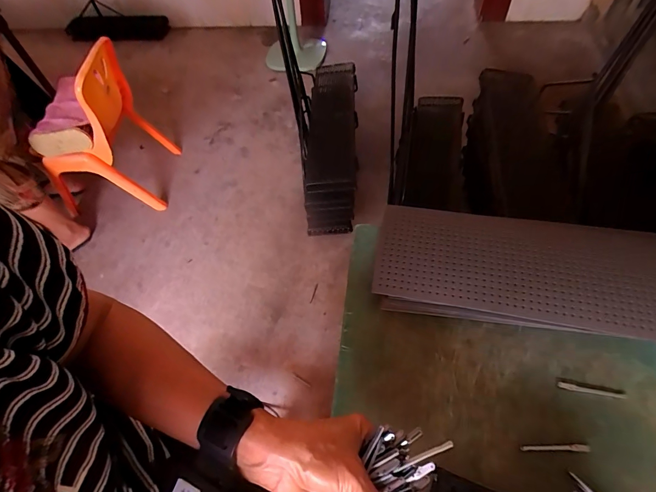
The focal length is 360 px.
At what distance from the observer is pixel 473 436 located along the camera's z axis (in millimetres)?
376

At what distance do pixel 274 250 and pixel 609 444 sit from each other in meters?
0.979

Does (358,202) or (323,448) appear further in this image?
(358,202)

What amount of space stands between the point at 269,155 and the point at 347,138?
1.437ft

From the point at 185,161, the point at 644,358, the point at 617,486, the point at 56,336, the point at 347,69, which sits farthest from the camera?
the point at 185,161

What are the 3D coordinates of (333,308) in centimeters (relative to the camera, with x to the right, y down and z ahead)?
(1.7, 19.5, 110.4)

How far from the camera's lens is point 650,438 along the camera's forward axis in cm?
36.6

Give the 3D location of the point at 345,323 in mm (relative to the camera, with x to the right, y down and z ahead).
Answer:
(22, 97, 450)

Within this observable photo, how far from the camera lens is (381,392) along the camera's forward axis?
1.321ft

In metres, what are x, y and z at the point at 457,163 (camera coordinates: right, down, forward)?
(0.478, -0.305, 1.317)

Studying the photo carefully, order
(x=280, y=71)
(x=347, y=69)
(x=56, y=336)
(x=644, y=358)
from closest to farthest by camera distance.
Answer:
(x=56, y=336) → (x=644, y=358) → (x=347, y=69) → (x=280, y=71)

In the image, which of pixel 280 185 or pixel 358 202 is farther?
pixel 280 185

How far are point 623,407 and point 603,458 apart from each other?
64 mm

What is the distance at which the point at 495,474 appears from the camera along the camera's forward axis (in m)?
0.359

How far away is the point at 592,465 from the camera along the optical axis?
1.160 ft

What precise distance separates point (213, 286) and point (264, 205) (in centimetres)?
35.3

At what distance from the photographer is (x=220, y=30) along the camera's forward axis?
182.7cm

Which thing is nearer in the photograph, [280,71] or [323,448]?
[323,448]

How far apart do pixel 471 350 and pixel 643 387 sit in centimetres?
18.2

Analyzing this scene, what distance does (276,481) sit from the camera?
26.0 centimetres

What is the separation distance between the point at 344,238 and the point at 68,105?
95.7 cm

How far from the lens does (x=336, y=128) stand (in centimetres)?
122.7

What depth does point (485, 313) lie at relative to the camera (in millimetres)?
422
